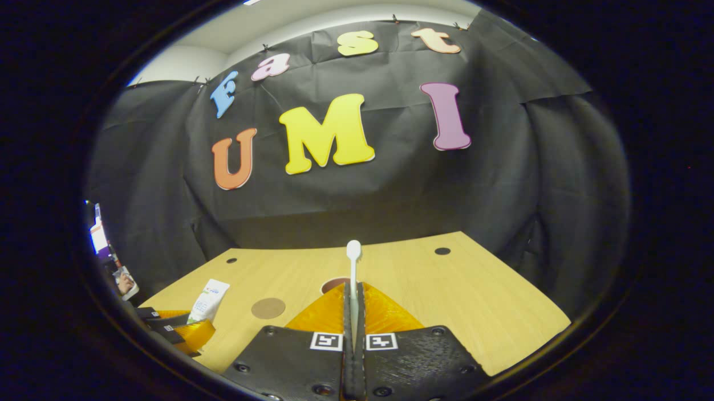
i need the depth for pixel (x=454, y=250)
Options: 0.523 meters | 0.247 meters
0.523 meters
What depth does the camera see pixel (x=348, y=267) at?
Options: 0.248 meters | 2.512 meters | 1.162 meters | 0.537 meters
0.537 meters
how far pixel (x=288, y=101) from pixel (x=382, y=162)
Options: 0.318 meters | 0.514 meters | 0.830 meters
0.514 meters
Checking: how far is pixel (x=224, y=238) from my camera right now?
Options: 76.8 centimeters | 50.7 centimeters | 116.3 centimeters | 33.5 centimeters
76.8 centimeters
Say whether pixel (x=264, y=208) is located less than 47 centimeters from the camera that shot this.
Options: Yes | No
No
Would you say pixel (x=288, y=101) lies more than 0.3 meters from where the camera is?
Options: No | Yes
Yes
